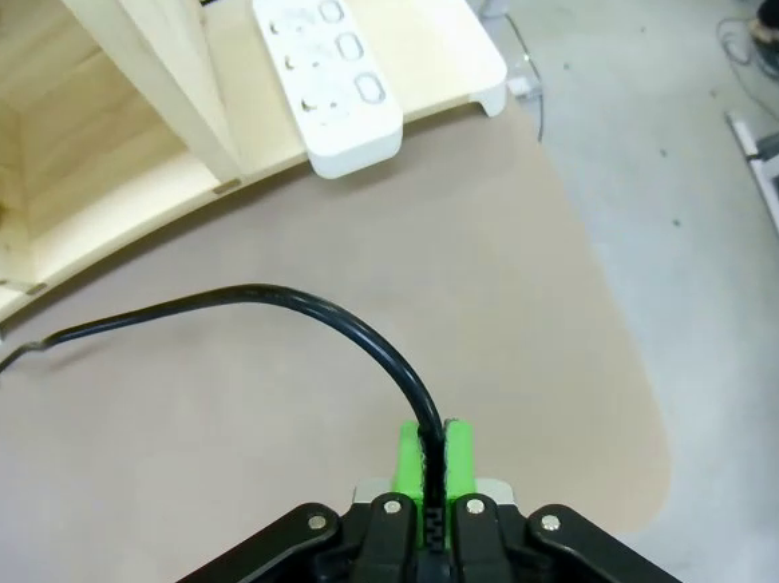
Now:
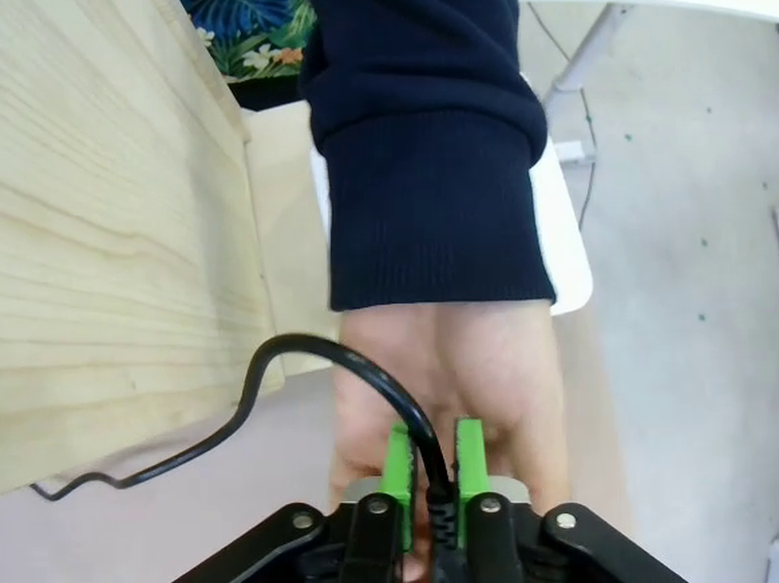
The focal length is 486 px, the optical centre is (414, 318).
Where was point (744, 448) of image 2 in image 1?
[748, 345]
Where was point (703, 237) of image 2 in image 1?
[661, 148]
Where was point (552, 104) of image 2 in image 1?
[484, 34]
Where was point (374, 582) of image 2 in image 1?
on the gripper
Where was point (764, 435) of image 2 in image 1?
[765, 329]
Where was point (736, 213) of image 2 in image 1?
[690, 121]
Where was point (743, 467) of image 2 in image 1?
[751, 364]
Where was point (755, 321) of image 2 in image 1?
[730, 220]
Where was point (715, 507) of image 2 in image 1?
[731, 408]
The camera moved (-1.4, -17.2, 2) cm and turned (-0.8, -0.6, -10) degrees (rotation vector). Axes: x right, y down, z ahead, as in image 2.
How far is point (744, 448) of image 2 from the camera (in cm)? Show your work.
Match in image 1: (748, 345)
Lens distortion: too large to triangulate
Depth by eye ~ 132.7 cm
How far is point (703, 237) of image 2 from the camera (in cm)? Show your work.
Match in image 1: (661, 148)
Lens distortion: too large to triangulate
Depth by eye ~ 137.2 cm
